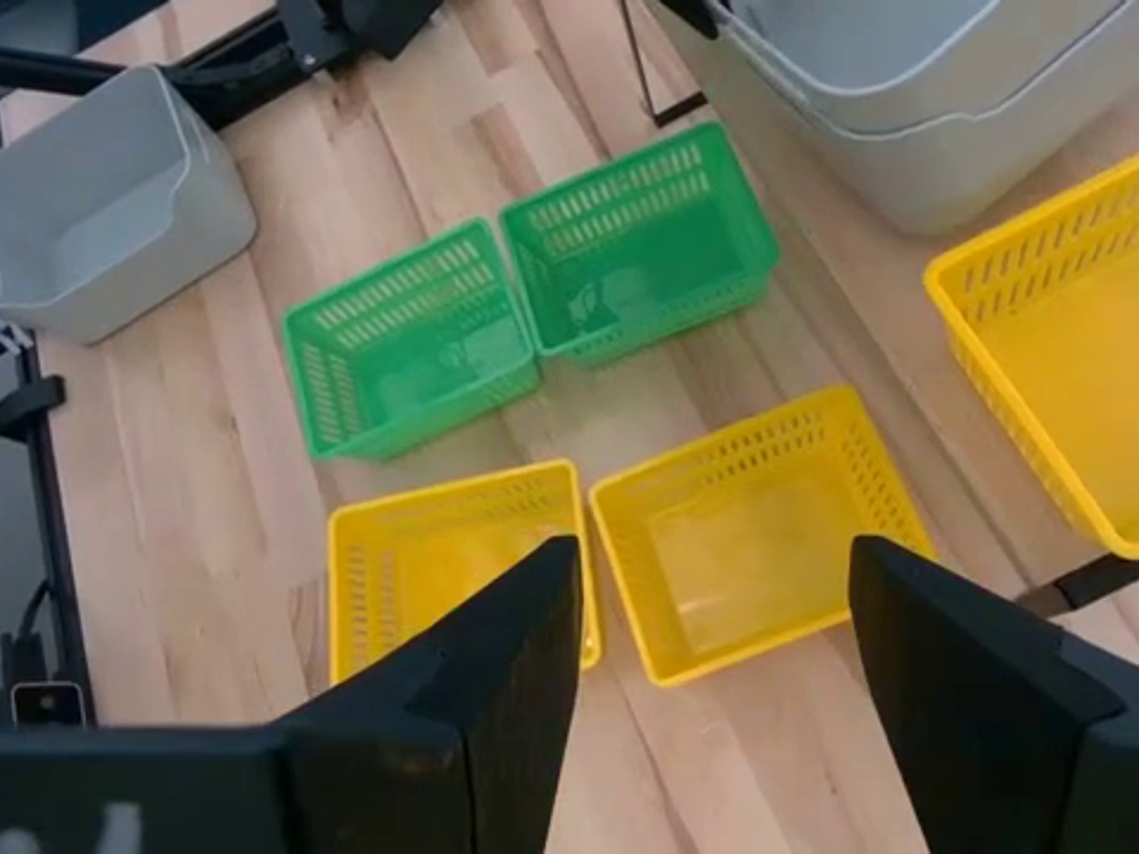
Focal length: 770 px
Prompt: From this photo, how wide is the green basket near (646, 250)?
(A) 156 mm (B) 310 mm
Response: A

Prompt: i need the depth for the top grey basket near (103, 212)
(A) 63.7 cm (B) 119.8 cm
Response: A

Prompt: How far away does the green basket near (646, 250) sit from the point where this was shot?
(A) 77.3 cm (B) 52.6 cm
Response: B

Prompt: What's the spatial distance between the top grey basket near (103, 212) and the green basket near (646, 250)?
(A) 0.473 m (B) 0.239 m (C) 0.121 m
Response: A

